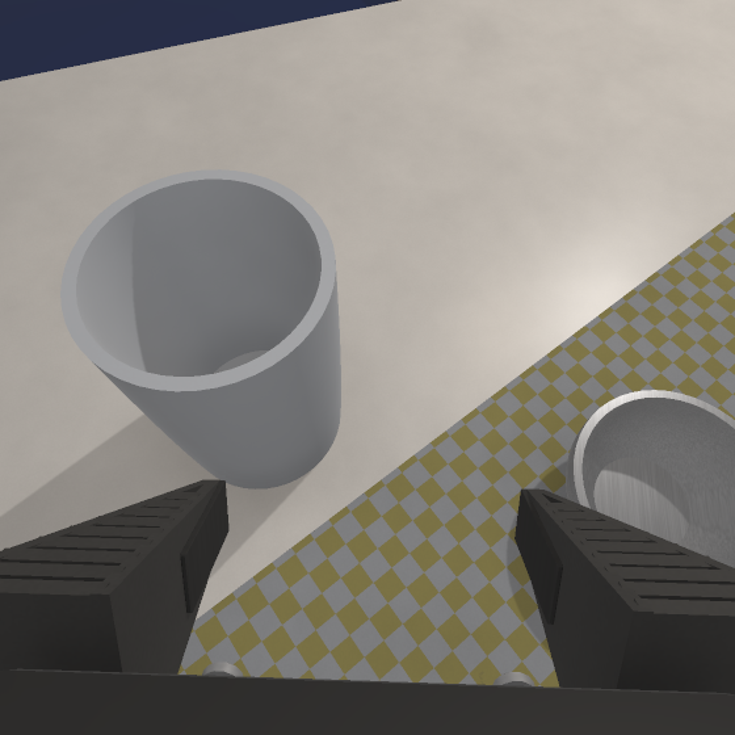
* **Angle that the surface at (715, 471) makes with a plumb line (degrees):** 36°
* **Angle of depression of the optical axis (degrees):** 64°
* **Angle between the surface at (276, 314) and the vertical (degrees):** 1°
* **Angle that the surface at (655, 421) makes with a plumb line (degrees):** 29°
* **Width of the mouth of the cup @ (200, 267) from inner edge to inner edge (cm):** 7 centimeters
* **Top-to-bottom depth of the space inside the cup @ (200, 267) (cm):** 11 centimeters
